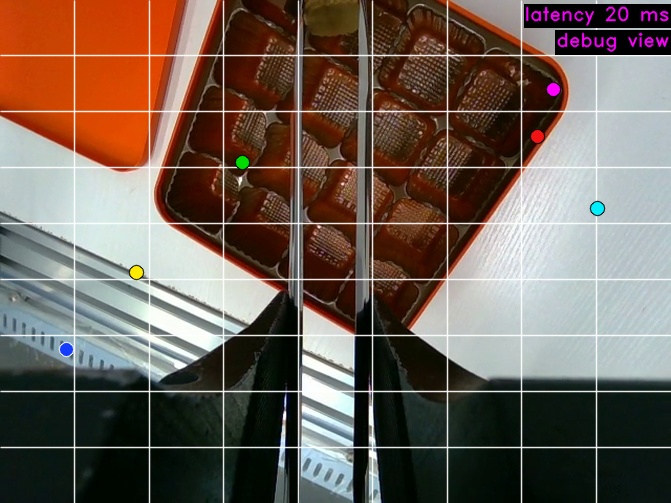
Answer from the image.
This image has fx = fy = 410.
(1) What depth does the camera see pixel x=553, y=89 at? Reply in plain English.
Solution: The estimated depth of pixel x=553, y=89 from the camera is 19.8 cm.
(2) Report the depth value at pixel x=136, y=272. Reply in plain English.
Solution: Measured from the camera, pixel x=136, y=272 is 35.2 cm away.
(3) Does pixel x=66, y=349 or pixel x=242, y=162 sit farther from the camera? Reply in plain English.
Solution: Measured from the camera, the farther of pixel x=66, y=349 and pixel x=242, y=162 is pixel x=66, y=349.
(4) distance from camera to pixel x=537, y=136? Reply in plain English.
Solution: Pixel x=537, y=136 appears at a camera distance of 20.2 cm.
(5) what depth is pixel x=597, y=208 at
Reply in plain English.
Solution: The photo places pixel x=597, y=208 at a depth of 25.6 cm.
